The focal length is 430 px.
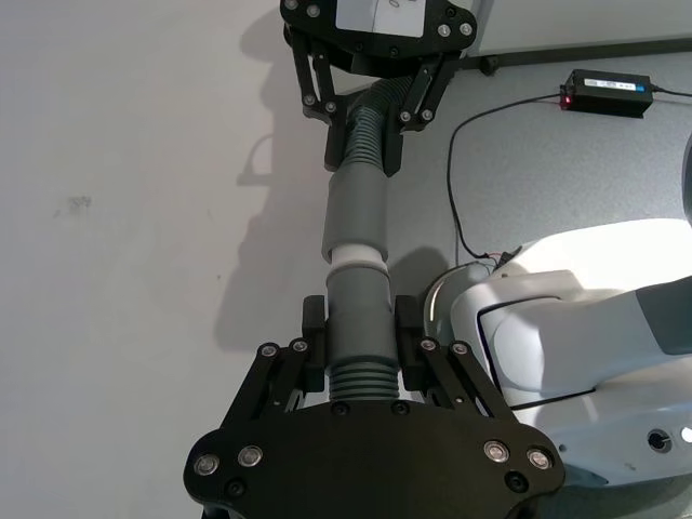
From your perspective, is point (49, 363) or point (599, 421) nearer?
point (49, 363)

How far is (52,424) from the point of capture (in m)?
0.256

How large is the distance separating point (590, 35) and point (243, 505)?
144.8 centimetres

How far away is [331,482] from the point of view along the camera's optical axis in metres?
0.103

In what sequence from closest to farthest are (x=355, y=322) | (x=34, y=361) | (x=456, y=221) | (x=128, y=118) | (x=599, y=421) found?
(x=355, y=322) → (x=34, y=361) → (x=128, y=118) → (x=599, y=421) → (x=456, y=221)

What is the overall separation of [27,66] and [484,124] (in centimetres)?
101.8

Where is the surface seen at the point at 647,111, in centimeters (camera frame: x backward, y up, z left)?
(-115.6, 41.0, -83.0)

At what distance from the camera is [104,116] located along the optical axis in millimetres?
335

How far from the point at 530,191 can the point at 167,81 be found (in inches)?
36.74

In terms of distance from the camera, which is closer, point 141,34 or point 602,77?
point 141,34

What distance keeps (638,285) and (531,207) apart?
354 millimetres

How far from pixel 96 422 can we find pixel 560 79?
4.398 feet

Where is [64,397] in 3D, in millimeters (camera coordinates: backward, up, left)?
(-262, -85, 175)

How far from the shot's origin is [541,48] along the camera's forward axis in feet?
3.829

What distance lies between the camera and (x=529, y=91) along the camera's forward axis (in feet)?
3.818

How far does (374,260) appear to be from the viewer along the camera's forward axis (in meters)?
0.179

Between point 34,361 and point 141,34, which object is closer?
point 34,361

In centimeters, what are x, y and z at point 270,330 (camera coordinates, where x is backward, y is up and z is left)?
(-28.2, -4.6, 4.9)

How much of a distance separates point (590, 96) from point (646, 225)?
0.488m

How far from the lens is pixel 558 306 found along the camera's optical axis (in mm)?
673

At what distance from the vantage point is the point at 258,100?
0.341m

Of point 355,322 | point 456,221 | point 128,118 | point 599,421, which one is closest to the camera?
point 355,322

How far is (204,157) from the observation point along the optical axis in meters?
0.323
